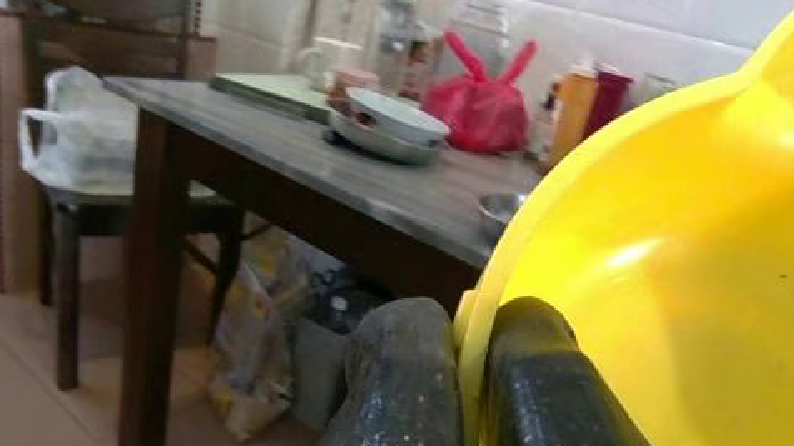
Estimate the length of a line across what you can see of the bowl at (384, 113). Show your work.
Actual size ≈ 13.4 cm
Endpoints: (350, 101), (447, 136)
Apparent size = √((447 − 350)² + (136 − 101)²) = 103 px
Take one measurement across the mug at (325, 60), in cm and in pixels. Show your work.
Actual size ≈ 8.6 cm
Endpoints: (307, 75), (349, 41)
Apparent size = √((349 − 307)² + (75 − 41)²) = 54 px
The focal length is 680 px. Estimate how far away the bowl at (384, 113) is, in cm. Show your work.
Distance from the camera = focal length × actual size / apparent size = 680 × 13.4 / 103 = 88.5 cm
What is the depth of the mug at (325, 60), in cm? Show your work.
Distance from the camera = focal length × actual size / apparent size = 680 × 8.6 / 54 = 108.3 cm
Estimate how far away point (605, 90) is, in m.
1.132
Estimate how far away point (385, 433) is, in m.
0.063
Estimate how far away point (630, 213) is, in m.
0.127
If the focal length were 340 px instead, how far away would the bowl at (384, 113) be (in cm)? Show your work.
Distance from the camera = focal length × actual size / apparent size = 340 × 13.4 / 103 = 44.2 cm
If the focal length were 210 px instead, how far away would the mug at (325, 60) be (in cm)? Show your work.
Distance from the camera = focal length × actual size / apparent size = 210 × 8.6 / 54 = 33.4 cm
